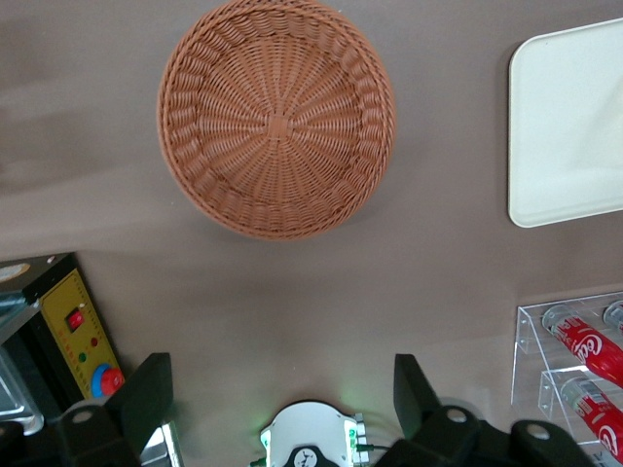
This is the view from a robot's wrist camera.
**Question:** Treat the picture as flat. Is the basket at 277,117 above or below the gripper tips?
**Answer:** Above.

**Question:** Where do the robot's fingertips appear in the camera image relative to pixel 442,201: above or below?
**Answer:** Below.

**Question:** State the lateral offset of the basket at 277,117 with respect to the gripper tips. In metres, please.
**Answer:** Left 0.033 m.

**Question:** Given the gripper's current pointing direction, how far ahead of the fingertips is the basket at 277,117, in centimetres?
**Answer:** About 36.3 cm.

